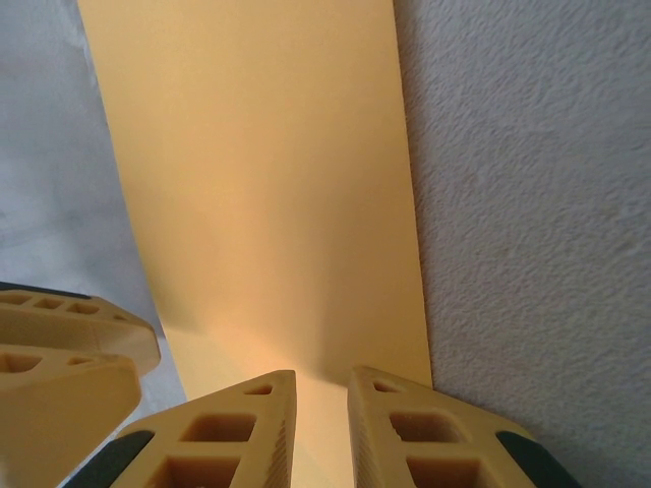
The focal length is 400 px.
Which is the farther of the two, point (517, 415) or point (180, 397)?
point (180, 397)

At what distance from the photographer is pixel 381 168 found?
0.07 metres

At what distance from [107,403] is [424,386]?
8.6 centimetres

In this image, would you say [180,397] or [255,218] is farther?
[180,397]

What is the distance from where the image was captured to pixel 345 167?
0.07 meters

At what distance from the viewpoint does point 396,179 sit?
68mm

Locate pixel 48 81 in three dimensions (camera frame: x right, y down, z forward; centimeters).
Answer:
(-10.5, -6.1, 15.2)

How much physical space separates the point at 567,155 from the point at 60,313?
15.7 cm

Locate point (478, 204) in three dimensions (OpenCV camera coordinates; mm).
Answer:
(24, -6, 61)

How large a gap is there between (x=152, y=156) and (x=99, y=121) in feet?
0.11

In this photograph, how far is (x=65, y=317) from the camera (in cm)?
13.8

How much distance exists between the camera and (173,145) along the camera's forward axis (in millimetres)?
109

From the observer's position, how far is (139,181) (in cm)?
12.8

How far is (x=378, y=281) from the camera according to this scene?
3.07 inches

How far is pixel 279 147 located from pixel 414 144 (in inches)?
1.22

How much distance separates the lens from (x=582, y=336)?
57 millimetres

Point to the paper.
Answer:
(265, 183)

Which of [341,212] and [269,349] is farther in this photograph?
[269,349]
